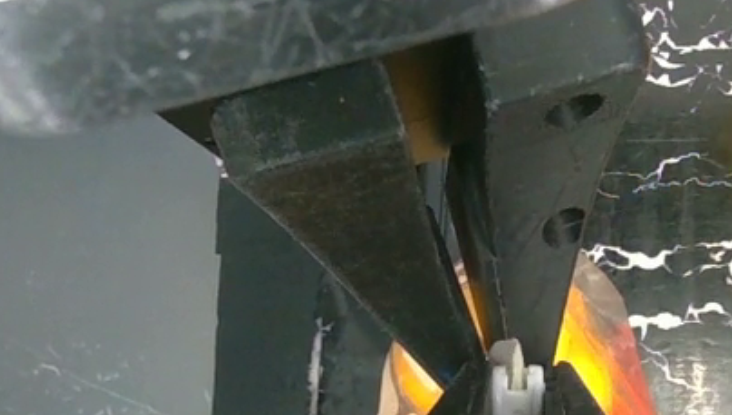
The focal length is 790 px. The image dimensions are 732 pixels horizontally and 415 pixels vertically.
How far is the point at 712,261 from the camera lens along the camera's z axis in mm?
395

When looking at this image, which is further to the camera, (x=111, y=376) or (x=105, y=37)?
(x=111, y=376)

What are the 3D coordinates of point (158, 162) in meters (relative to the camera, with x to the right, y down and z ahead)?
(-0.112, -0.024, 0.475)

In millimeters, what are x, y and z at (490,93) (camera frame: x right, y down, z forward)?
(15, -14, 97)

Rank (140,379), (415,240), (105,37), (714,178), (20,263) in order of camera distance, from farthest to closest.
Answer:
(20,263), (140,379), (714,178), (415,240), (105,37)

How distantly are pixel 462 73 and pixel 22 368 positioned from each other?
1.378 feet

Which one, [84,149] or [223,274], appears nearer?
[223,274]

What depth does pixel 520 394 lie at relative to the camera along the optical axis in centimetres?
13.8

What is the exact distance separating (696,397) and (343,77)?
1.156ft

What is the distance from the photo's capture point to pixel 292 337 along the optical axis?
43.6 centimetres

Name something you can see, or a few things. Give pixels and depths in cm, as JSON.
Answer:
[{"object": "white slider", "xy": [513, 385], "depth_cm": 13.9}]

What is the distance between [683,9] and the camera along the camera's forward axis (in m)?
0.430

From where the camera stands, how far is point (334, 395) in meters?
0.425

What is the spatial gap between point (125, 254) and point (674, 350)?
0.305 m

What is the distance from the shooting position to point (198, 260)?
1.499ft

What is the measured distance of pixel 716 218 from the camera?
0.400m

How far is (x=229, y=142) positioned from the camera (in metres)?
0.099

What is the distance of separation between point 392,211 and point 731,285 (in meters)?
0.338
